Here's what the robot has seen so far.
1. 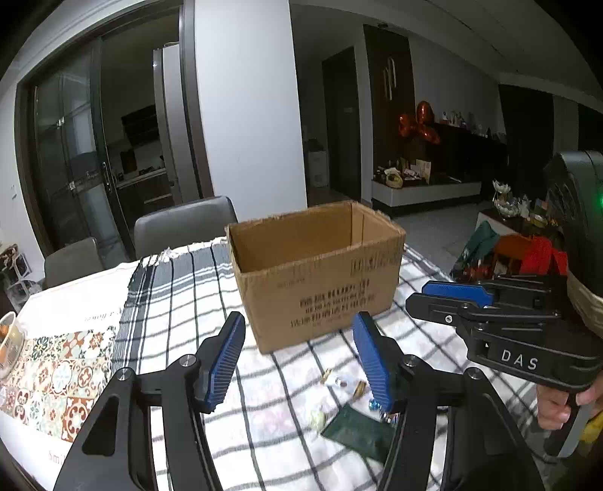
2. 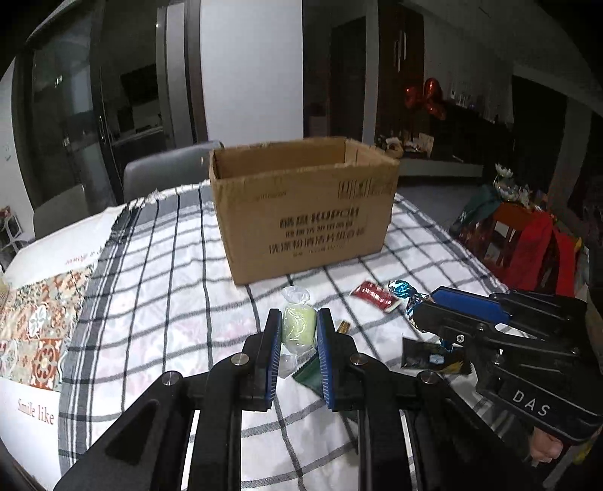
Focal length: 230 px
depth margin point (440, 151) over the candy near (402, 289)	2.163 meters
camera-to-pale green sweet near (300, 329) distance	0.114 meters
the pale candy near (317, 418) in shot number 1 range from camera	0.230 meters
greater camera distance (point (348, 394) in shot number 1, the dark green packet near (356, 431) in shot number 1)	Point (348, 394) in shot number 1
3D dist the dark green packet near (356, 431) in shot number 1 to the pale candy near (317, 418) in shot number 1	0.052 meters
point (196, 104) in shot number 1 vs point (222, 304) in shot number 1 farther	Point (196, 104) in shot number 1
